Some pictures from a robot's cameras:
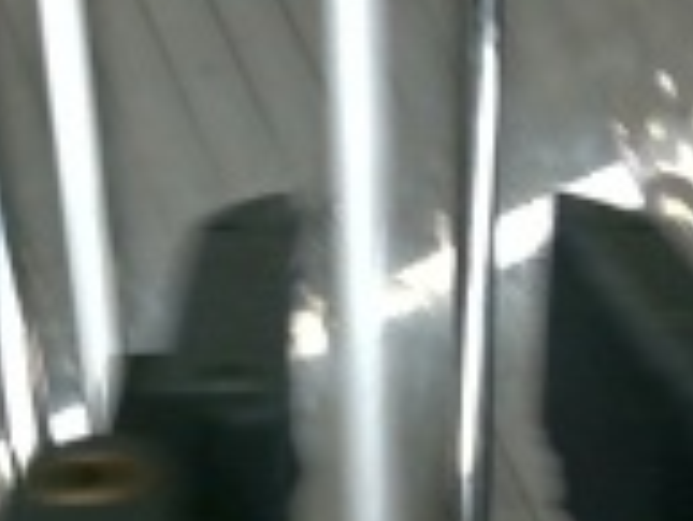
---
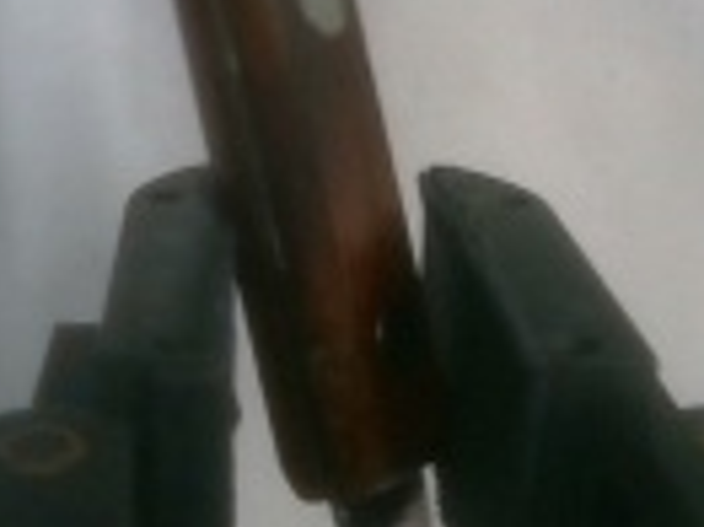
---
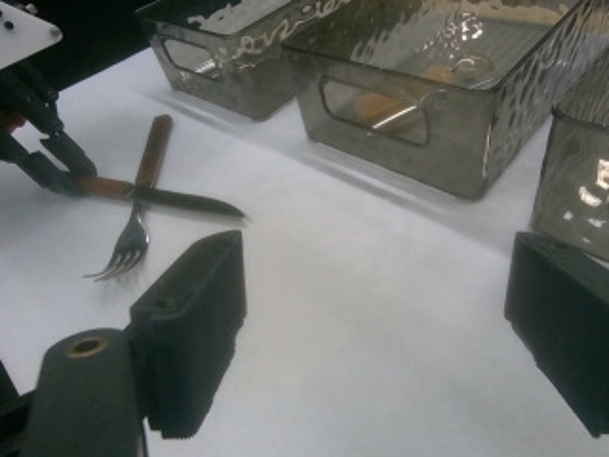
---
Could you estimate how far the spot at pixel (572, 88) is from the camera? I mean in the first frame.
Somewhere near 183 millimeters.
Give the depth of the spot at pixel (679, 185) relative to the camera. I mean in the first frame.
The spot at pixel (679, 185) sits about 179 millimeters away.
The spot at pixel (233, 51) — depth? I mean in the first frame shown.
I'd say 184 millimeters.
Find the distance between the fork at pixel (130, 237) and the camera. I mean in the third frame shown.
I'd estimate 290 millimeters.
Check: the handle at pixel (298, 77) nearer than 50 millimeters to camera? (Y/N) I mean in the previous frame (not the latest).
N.
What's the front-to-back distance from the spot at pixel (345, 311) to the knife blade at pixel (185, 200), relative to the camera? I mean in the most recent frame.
Around 89 millimeters deeper.
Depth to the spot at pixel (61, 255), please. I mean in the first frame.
About 173 millimeters.
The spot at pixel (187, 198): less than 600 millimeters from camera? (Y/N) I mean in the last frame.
Y.
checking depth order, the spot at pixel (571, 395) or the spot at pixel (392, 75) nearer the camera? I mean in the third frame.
The spot at pixel (571, 395) is closest.
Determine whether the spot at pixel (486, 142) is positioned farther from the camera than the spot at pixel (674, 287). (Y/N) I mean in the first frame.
Y.
